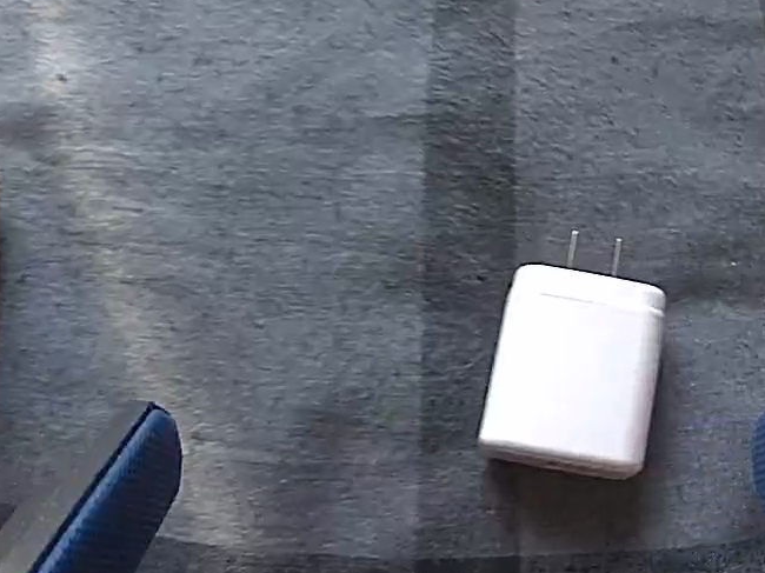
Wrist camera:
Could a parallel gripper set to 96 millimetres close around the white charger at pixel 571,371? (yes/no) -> yes
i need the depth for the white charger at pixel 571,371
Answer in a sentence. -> The camera sees the white charger at pixel 571,371 at a depth of 178 millimetres.
